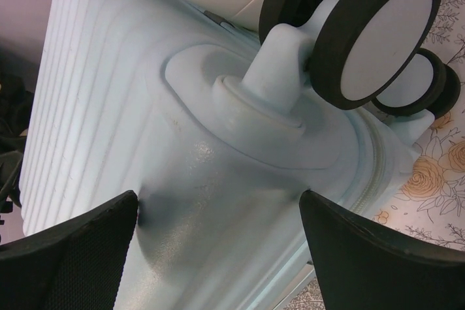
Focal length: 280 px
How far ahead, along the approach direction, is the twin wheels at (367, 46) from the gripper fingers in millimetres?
Roughly 28 mm ahead of the tips.
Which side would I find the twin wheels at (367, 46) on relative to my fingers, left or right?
It's right for the twin wheels at (367, 46).
